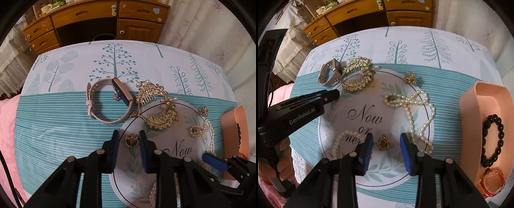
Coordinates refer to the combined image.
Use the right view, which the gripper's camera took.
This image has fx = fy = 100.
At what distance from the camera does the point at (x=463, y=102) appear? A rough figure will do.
Roughly 11 centimetres.
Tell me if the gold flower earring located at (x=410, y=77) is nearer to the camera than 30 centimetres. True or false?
true
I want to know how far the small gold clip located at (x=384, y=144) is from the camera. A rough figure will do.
The camera is 12 centimetres from the small gold clip located at (x=384, y=144).
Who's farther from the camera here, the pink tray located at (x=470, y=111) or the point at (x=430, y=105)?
The point at (x=430, y=105), it's more distant.
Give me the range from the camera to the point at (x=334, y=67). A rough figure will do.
Depth: 16 centimetres.
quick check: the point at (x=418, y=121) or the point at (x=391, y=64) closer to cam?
The nearer one is the point at (x=418, y=121).
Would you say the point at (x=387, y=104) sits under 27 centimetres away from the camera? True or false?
true
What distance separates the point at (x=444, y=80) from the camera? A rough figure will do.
Roughly 14 centimetres from the viewpoint.
